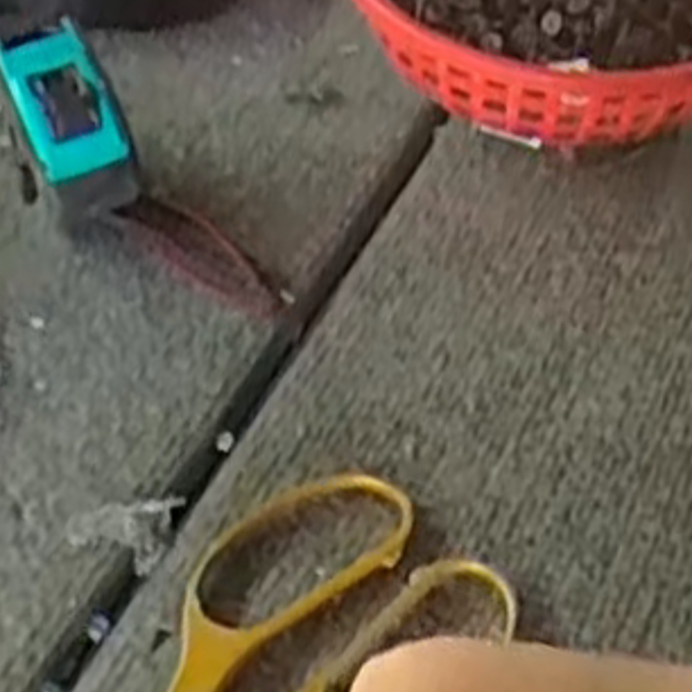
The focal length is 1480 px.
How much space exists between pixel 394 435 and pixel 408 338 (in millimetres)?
45

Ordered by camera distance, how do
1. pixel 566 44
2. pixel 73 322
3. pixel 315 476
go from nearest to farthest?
pixel 315 476 → pixel 73 322 → pixel 566 44

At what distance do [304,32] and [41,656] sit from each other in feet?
1.072

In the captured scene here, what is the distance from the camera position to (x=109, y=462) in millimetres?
494

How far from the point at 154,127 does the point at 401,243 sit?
12.6 cm

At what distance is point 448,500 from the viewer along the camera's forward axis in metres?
0.488

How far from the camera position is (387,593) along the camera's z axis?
458 mm

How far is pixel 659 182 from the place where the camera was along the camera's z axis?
0.591 m

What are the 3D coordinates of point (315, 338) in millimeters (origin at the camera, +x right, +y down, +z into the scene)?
(-11, -3, 534)

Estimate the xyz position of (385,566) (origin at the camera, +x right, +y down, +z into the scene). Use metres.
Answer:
(0.012, 0.067, 0.466)

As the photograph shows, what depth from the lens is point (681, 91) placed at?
1.810 ft

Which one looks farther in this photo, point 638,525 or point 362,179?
point 362,179

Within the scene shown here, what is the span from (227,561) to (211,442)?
0.050 m

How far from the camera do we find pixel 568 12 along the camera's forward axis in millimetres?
605

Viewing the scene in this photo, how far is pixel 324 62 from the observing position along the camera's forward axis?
0.644m

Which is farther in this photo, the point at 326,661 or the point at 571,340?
the point at 571,340

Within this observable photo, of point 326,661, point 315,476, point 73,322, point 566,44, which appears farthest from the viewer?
point 566,44

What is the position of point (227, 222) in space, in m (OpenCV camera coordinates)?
(-0.046, -0.047, 0.567)

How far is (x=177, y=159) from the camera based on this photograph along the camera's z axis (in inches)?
23.68

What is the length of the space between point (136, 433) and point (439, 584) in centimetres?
11.6

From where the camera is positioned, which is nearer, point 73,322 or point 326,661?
point 326,661

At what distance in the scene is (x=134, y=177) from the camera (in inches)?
21.86

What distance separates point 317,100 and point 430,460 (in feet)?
0.637
